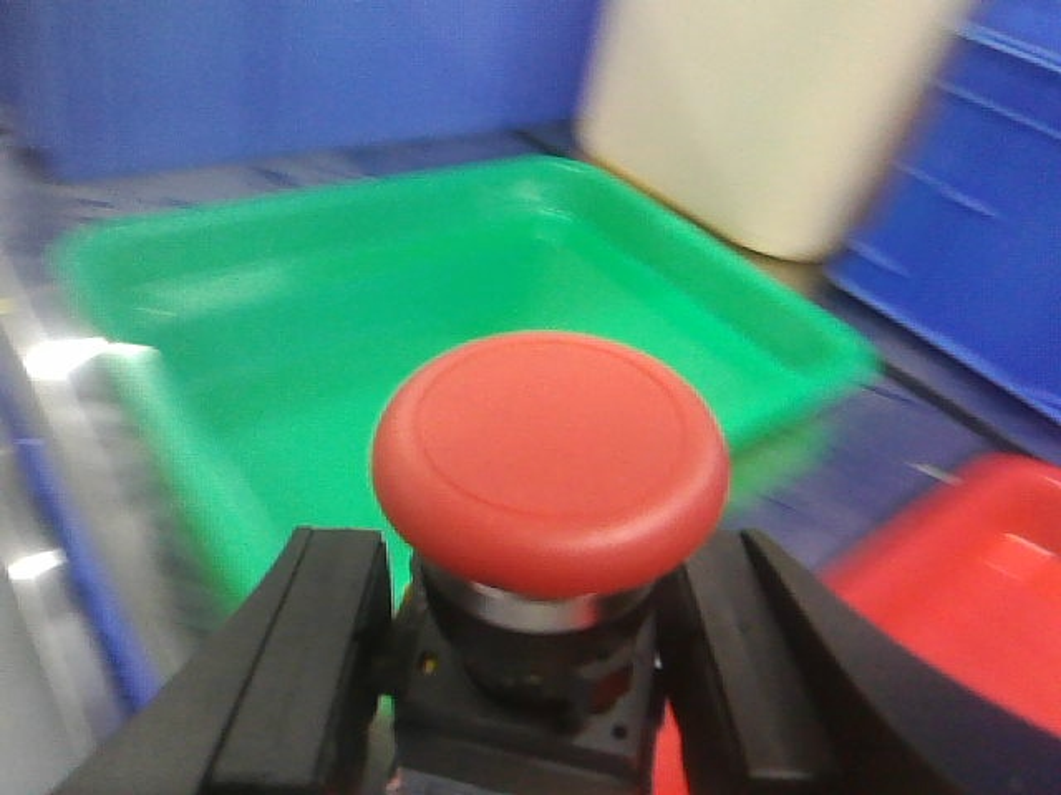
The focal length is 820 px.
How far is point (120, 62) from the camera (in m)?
0.448
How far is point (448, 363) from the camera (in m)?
0.099
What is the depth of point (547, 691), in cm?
9.5
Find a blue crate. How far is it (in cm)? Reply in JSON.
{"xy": [135, 83], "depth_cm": 46.0}
